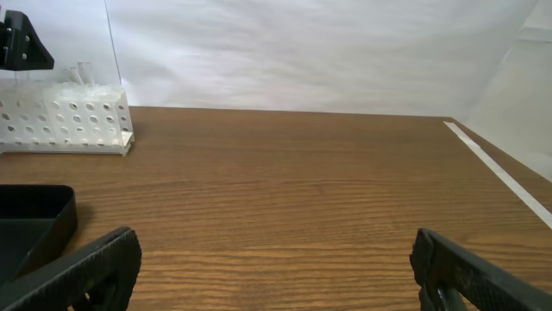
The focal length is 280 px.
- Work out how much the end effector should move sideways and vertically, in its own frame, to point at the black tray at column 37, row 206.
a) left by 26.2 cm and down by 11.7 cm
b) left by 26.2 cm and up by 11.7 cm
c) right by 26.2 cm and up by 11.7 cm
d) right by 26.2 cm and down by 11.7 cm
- a
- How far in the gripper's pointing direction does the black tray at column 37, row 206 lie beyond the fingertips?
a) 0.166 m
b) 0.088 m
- a
